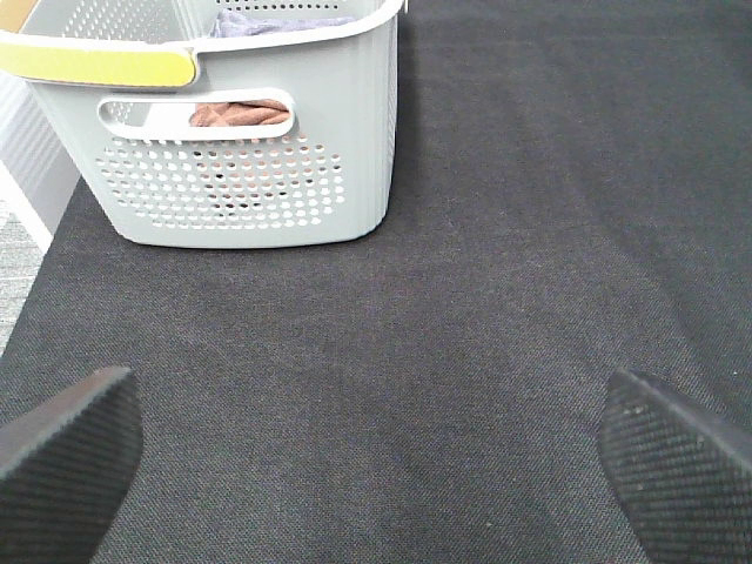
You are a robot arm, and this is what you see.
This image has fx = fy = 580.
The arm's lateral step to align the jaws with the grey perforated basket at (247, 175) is 8 centimeters to the left.
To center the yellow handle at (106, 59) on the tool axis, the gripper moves 13 centimeters to the left and 6 centimeters up.
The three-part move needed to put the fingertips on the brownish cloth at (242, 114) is 9 centimeters to the left, 2 centimeters up and 31 centimeters forward.
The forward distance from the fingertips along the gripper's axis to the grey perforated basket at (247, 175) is 27 centimeters.
